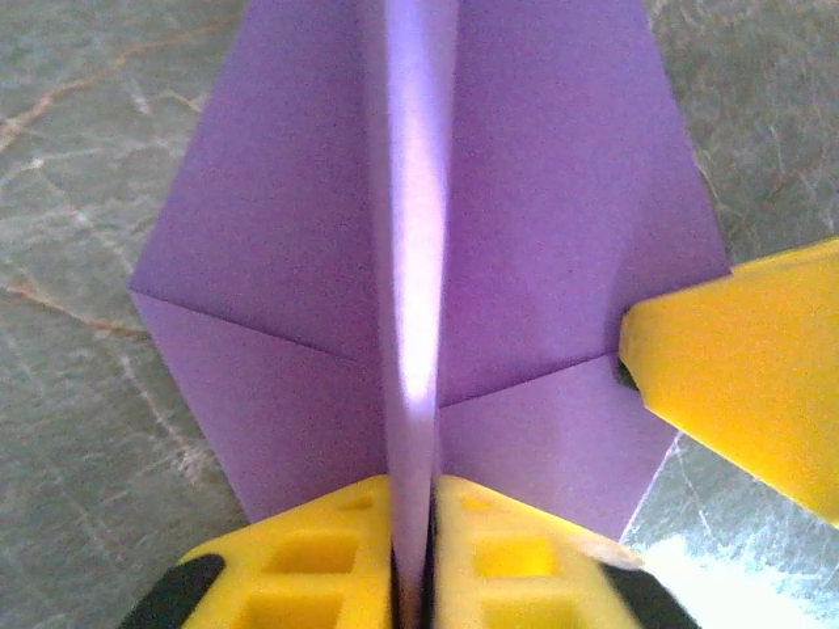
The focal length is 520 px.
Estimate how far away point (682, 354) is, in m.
0.078
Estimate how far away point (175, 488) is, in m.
0.081
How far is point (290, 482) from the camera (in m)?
0.087
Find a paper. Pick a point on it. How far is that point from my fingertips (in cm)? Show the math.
Where the fingertips would meet: at (419, 506), depth: about 9.4 cm
Paper: at (429, 195), depth: about 8.9 cm
Forward = object depth - fingertip depth = 8.9 - 9.4 = -0.5 cm
Right of the fingertips: about 0.2 cm
Down from the fingertips: about -5.5 cm
Total distance = sqrt(forward^2 + right^2 + down^2) = sqrt((-0.5)^2 + 0.2^2 + (-5.5)^2) = 5.5 cm
